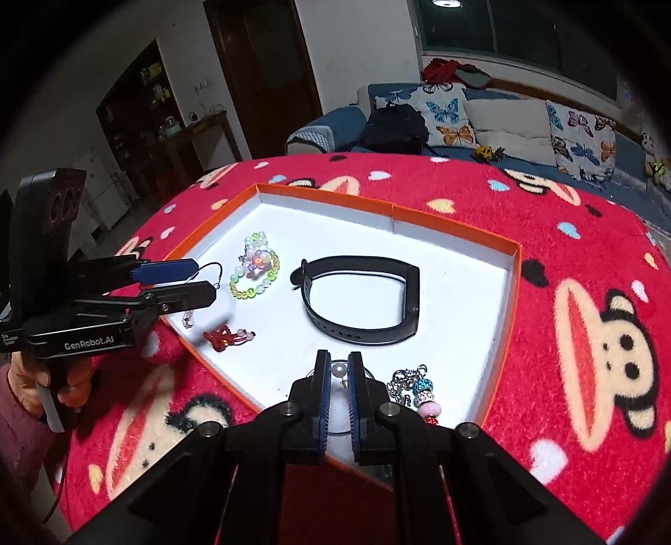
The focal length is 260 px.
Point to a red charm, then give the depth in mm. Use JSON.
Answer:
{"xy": [227, 336], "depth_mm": 181}

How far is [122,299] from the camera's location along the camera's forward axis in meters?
0.112

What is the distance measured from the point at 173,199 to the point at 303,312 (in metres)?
0.480

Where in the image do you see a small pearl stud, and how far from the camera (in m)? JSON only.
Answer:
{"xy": [338, 369], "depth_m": 0.120}

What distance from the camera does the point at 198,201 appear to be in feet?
1.336

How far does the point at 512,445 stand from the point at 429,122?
5.229 feet

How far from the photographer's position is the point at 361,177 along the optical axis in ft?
1.073

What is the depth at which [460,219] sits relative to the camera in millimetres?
230

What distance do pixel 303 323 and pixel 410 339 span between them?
2.96 inches

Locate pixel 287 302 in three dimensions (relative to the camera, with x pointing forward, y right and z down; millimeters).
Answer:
(199, -38, 10)

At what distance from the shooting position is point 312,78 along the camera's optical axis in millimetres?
1468

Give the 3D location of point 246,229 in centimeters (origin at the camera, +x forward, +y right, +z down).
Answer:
(27.9, -10.4, -6.9)

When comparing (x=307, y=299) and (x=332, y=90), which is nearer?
(x=307, y=299)

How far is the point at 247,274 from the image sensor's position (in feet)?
0.747

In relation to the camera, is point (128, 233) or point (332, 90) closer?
point (332, 90)

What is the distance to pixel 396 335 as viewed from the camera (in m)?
0.154

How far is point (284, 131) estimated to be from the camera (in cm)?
196.1

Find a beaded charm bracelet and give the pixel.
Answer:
[419, 389]

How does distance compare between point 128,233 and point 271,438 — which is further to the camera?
point 128,233

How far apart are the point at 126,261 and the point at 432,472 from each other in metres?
0.247
